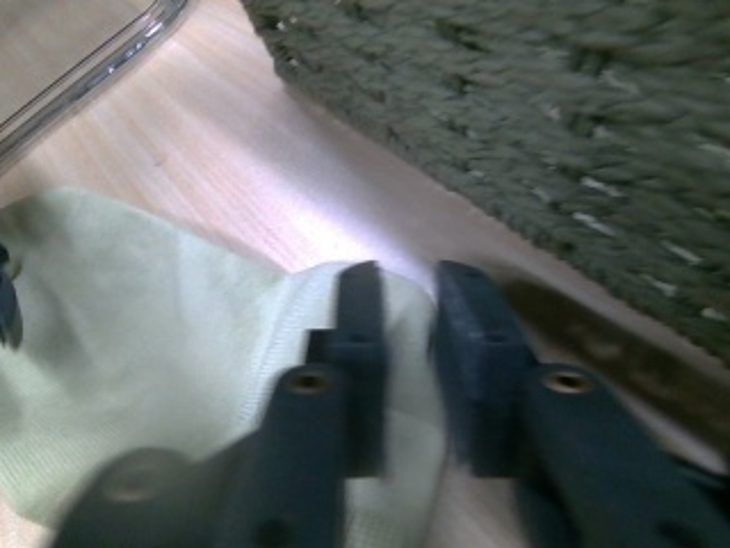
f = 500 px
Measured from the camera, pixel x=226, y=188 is 15.7 centimetres away.
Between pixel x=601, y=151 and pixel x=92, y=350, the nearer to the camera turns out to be pixel x=601, y=151.
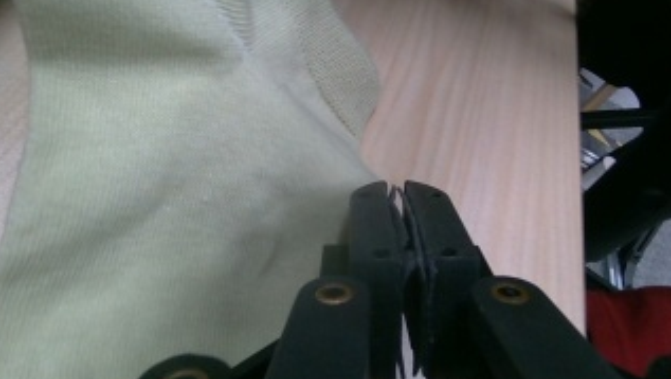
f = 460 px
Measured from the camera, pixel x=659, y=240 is 124.2 centimetres away.
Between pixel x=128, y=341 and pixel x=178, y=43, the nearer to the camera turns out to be pixel x=128, y=341.
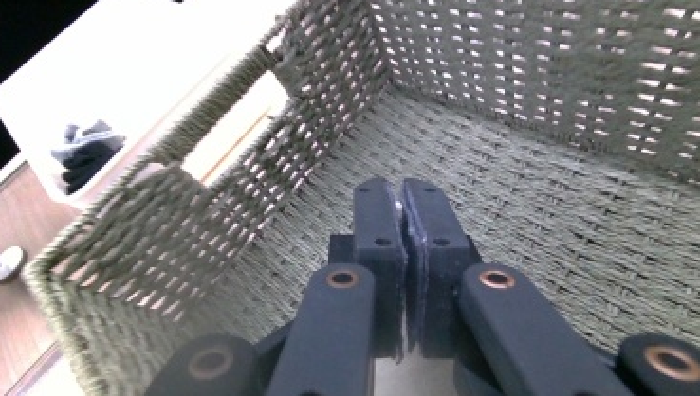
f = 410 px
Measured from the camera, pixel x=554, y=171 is 25.0 centimetres away.
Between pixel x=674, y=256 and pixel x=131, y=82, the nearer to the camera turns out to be pixel x=674, y=256.
